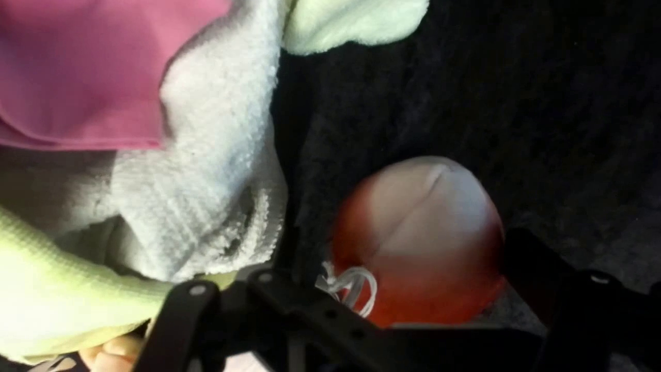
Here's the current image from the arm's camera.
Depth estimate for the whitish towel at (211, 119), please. 12.8 centimeters
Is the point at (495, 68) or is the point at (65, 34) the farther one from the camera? The point at (495, 68)
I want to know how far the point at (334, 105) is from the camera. 19.7 centimeters
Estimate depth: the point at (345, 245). 15.7 centimeters
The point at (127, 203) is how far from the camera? 12.6 centimeters
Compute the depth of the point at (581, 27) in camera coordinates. 17.0 centimeters
